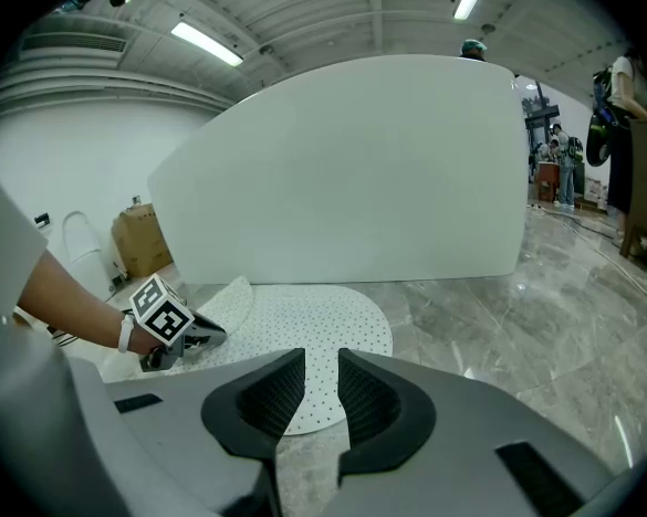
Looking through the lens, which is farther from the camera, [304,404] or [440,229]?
[440,229]

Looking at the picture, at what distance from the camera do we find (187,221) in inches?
21.66

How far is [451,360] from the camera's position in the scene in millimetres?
197

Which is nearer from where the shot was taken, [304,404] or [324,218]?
[304,404]

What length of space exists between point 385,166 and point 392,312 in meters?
0.318

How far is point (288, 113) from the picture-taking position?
327 millimetres

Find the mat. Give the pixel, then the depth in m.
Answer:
[308, 324], 0.348 m

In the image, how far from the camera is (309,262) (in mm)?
481

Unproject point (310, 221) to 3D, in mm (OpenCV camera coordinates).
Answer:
(-35, -96, 429)

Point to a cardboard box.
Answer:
(141, 239)

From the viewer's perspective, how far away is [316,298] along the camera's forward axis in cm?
43.0

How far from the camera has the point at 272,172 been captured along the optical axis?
0.399 m

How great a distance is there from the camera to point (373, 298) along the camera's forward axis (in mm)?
390

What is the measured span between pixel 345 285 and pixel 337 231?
0.156 m

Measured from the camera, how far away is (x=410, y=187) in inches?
13.10

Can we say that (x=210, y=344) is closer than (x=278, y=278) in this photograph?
Yes

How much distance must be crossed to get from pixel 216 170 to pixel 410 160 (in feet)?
1.742

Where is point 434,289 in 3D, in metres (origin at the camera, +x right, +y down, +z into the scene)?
(0.270, 0.075, 0.360)

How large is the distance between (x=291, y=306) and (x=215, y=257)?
1.290ft
